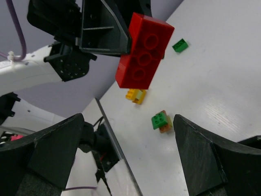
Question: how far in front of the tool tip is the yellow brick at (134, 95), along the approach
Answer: About 28.9cm.

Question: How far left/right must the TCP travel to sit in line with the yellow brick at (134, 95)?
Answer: Right: 0.5cm.

